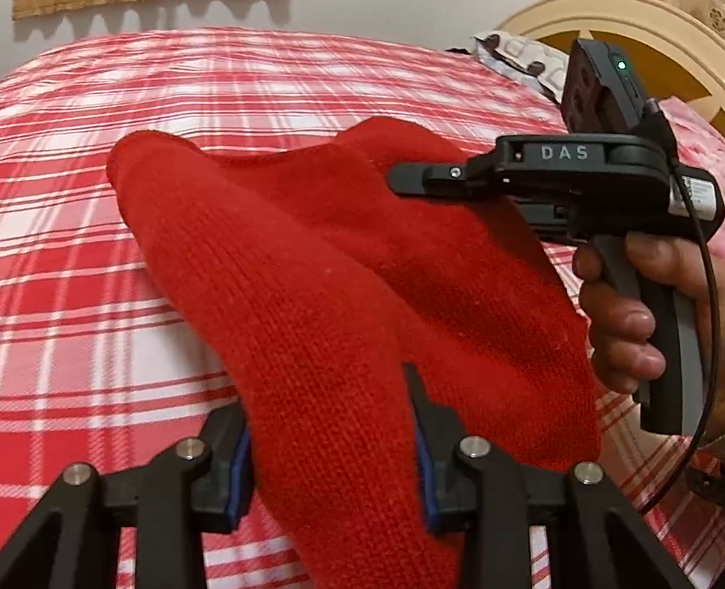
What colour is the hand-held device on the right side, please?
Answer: Mostly black and dark grey
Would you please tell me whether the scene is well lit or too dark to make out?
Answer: The scene is well lit and easy to make out.
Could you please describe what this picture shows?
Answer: A red knitted item is held up by black gripper jaws in the foreground and a hand-held black gripper device on the right, above a surface covered with red and white plaid fabric.
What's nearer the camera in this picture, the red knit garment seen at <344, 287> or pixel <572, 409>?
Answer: The red knit garment seen at <344, 287>.
